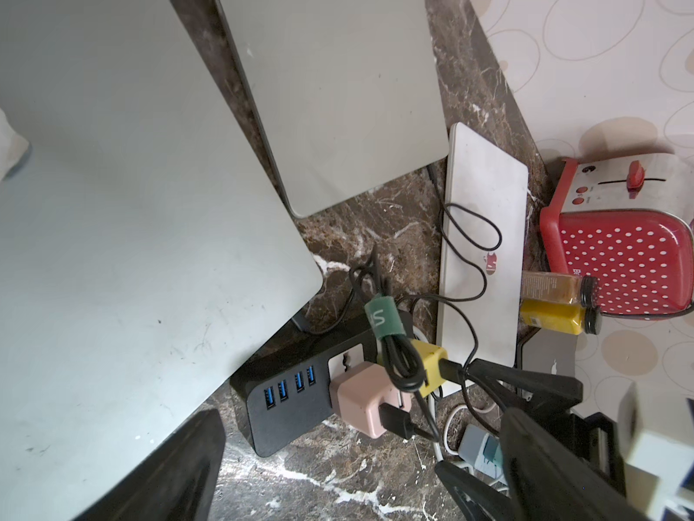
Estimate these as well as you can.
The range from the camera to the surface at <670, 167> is 43.3 cm.
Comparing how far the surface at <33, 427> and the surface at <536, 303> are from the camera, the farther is the surface at <536, 303>.
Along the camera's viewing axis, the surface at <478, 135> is 36.2 cm out.
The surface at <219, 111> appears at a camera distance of 17.7 cm.
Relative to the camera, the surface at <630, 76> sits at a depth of 40.3 cm.
